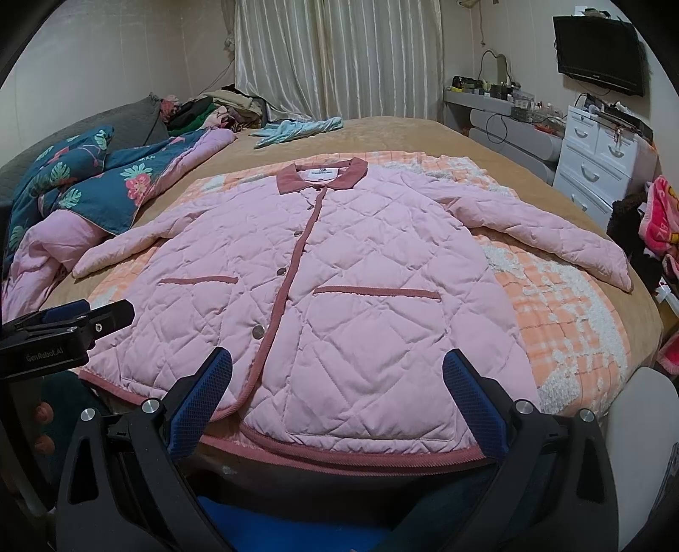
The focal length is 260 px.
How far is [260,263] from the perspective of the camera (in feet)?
1.15

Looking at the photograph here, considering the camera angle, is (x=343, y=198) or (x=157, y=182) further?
(x=157, y=182)

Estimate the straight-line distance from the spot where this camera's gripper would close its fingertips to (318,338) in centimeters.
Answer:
12.1

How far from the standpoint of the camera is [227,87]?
2.08m

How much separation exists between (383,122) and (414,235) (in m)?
1.38

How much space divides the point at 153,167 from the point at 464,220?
1055mm

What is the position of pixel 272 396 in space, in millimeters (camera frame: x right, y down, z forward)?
(-58, 105, 211)

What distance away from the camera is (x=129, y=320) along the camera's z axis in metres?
0.12

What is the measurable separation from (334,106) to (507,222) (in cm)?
272.4

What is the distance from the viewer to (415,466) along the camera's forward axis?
162mm

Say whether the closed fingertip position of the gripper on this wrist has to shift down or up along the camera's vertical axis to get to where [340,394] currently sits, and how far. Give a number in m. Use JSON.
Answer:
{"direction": "down", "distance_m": 0.061}

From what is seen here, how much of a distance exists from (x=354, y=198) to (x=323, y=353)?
12.82 inches

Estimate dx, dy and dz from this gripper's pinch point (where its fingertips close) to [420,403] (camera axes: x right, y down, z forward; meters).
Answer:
(0.065, 0.063, 0.055)

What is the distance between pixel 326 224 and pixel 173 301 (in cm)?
26.2

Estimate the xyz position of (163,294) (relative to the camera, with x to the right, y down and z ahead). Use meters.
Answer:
(-0.242, 0.021, 0.302)

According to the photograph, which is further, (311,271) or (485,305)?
(311,271)

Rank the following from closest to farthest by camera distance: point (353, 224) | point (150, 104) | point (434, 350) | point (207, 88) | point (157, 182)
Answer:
point (434, 350), point (353, 224), point (157, 182), point (150, 104), point (207, 88)

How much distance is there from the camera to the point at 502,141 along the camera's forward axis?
4.866ft

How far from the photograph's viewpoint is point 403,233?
14.84 inches

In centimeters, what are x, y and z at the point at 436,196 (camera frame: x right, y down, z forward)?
(18.8, -15.5, 44.9)

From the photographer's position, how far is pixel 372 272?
319mm

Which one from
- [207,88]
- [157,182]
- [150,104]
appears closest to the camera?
[157,182]

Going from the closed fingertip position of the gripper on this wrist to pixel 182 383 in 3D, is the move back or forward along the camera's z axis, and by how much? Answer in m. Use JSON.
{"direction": "back", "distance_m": 0.049}

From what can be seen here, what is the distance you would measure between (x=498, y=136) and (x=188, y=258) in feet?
7.10

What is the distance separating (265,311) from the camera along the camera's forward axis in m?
0.28

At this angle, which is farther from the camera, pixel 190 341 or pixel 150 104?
pixel 150 104

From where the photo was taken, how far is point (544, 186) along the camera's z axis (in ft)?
1.95
